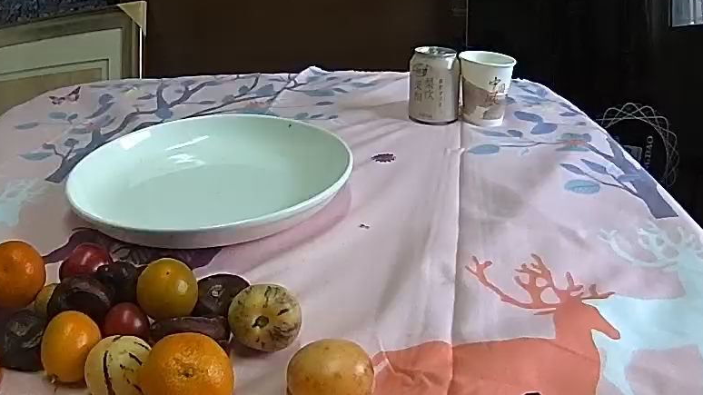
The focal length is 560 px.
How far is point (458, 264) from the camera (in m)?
0.392
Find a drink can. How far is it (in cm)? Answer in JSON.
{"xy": [433, 65], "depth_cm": 64.3}
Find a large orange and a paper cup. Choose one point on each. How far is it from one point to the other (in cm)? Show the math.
Large orange: pixel (186, 380), depth ~ 25.7 cm
Paper cup: pixel (484, 69), depth ~ 62.1 cm
Difference across the image ~ 39.8 cm
Depth difference = 62.1 - 25.7 = 36.4 cm
Total distance = sqrt(difference across the image**2 + depth difference**2) = sqrt(39.8**2 + 36.4**2) = 53.9 cm
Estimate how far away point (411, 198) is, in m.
0.492
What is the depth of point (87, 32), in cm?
142.9
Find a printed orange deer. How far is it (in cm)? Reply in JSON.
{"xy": [433, 377], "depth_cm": 29.1}
